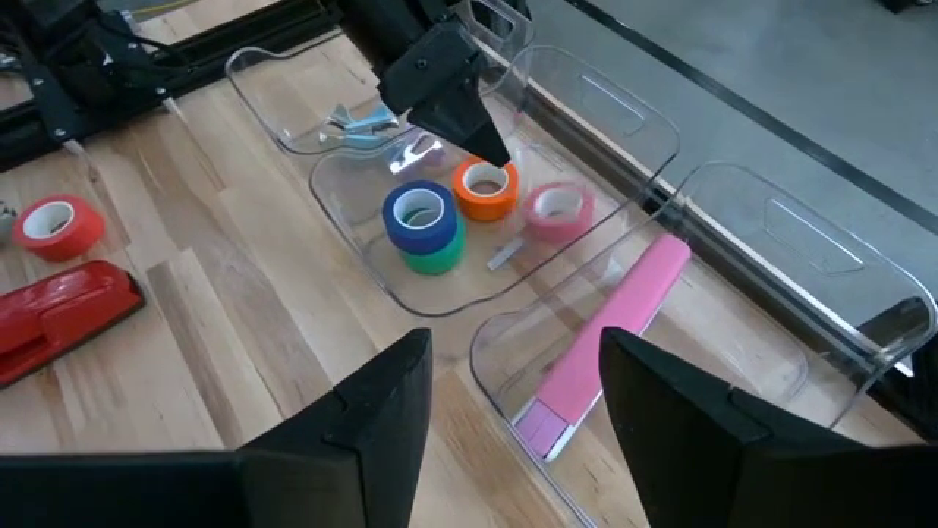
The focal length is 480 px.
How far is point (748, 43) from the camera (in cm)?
191.8
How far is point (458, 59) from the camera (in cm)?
24.4
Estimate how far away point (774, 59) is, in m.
1.86
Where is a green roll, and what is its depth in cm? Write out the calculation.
Location: (431, 264)
Edge pixels: (411, 268), (464, 238)
Size in the image = √((464 − 411)² + (268 − 238)²) = 61 px
Real size ≈ 5.2 cm
Depth = focal length × real size / size in the image = 480 × 5.2 / 61 = 40.9 cm
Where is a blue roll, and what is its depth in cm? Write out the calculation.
Location: (418, 211)
Edge pixels: (383, 217), (456, 217)
Size in the image = 456 − 383 = 73 px
Real size ≈ 6.1 cm
Depth = focal length × real size / size in the image = 480 × 6.1 / 73 = 40.1 cm
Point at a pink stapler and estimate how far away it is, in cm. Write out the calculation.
Location: (548, 420)
Edge pixels: (529, 447), (679, 240)
Size in the image = √((679 − 529)² + (447 − 240)²) = 256 px
Real size ≈ 17.5 cm
Depth = focal length × real size / size in the image = 480 × 17.5 / 256 = 32.8 cm
